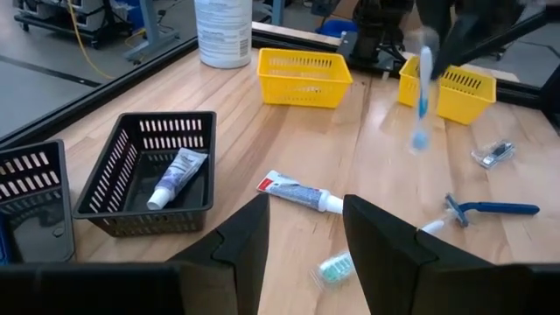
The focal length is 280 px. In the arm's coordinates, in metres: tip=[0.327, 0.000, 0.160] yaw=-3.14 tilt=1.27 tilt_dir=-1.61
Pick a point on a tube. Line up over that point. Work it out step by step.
Tube: at (175, 175)
Spot straight below the gripper: below the picture
Error right in the picture ~ -0.113 m
Error up in the picture ~ 0.159 m
Picture right, in the arm's axes = (cos(yaw), sin(yaw)) = (cos(-3.14), sin(-3.14)) = (-1.000, -0.002)
Picture up, in the arm's axes = (-sin(yaw), cos(yaw)) = (0.002, -1.000)
Move = error right * picture right + error up * picture up = -0.113 * (-1.000, -0.002) + 0.159 * (0.002, -1.000) = (0.113, -0.159) m
Goal = tip + move = (0.327, 0.000) + (0.113, -0.159) = (0.440, -0.159) m
Distance to move = sqrt(0.113**2 + (-0.159)**2) = 0.195 m
Already lined up (within 0.02 m)? 0.195 >= 0.02, so no
